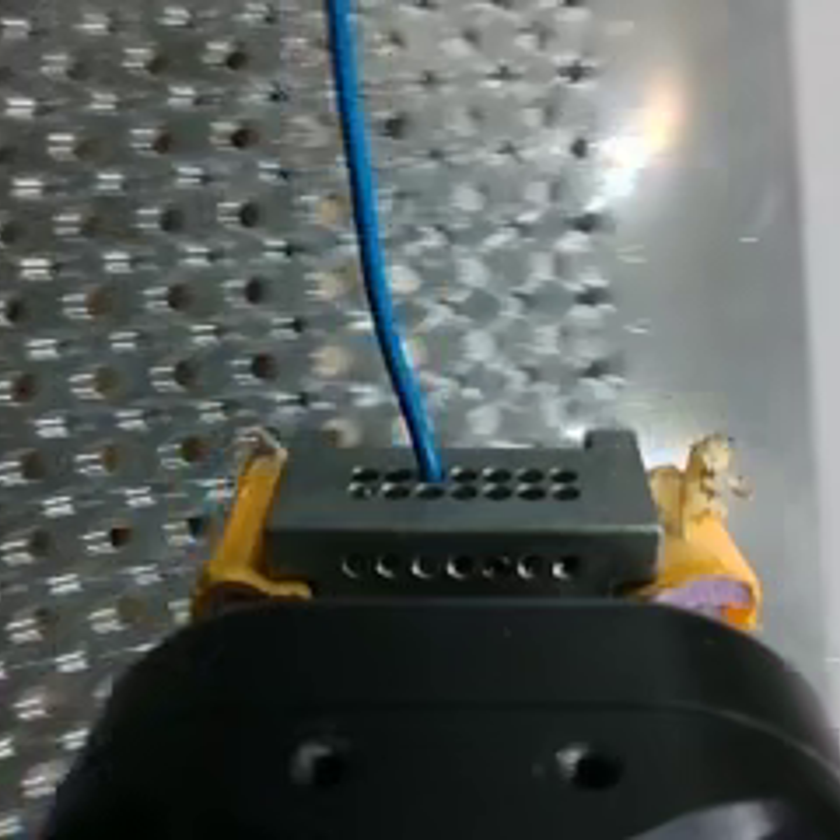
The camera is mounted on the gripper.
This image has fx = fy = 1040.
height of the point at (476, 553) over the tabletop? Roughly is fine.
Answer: Its height is 17 cm.
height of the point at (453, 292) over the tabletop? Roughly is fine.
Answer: Its height is 0 cm.
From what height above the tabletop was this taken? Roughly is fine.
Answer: It's 28 cm up.
